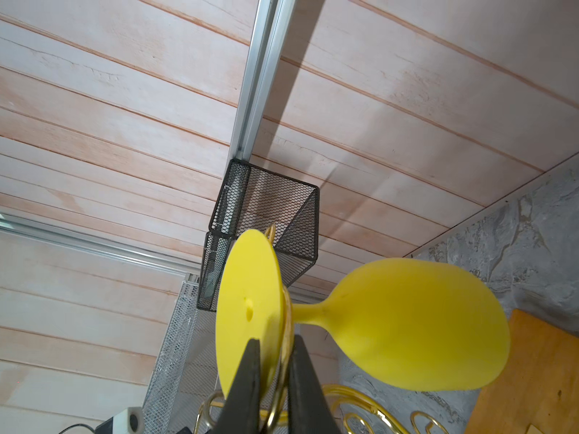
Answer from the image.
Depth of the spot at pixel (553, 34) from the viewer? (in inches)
Approximately 9 inches.
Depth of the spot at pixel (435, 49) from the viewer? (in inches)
Approximately 10 inches.
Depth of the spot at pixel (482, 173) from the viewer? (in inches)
Approximately 14 inches.
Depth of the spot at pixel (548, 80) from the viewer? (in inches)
Approximately 11 inches.
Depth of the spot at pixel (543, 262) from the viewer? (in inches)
Approximately 12 inches.
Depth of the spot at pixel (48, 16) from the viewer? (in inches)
Approximately 10 inches.
